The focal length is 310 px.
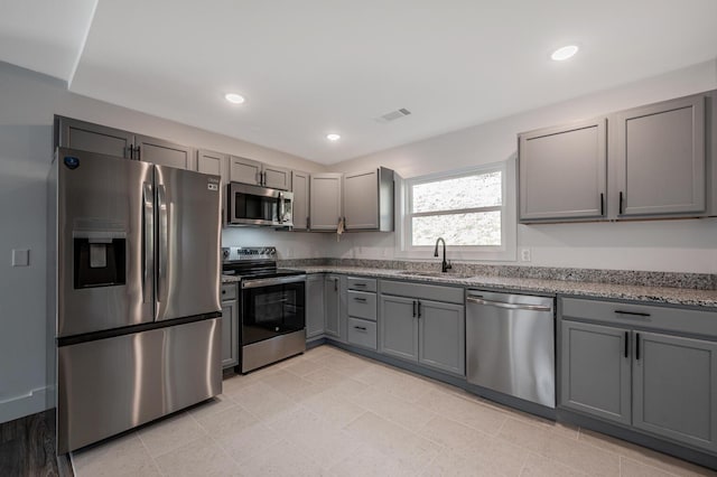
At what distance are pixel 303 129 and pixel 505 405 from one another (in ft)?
10.6

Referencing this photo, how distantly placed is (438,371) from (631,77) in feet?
9.30

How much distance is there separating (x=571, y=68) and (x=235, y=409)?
3.55 meters

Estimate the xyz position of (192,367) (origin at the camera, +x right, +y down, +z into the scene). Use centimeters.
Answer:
(-126, 98, 234)

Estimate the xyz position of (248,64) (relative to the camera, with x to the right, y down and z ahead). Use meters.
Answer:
(-0.78, -1.23, 2.19)

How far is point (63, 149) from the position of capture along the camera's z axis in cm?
183

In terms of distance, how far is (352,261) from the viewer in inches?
174

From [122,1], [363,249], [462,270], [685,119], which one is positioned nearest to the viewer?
[122,1]

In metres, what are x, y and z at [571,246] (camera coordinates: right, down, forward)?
(1.85, 0.07, 2.68)

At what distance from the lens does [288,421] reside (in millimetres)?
2217

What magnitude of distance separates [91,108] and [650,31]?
13.5ft

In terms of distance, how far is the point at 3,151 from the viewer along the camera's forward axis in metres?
2.25

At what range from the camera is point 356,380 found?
2.89m

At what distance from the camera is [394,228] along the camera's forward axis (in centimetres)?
397

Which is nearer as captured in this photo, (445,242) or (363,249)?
(445,242)

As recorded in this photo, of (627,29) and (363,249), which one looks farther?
(363,249)

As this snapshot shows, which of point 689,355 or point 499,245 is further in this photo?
point 499,245

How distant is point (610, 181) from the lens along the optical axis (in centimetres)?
231

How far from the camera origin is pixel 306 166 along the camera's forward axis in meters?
4.53

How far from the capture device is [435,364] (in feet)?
9.34

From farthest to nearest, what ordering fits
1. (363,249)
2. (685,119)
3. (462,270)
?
(363,249) > (462,270) > (685,119)

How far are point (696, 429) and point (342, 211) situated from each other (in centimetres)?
352

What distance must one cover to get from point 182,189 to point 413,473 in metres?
2.38
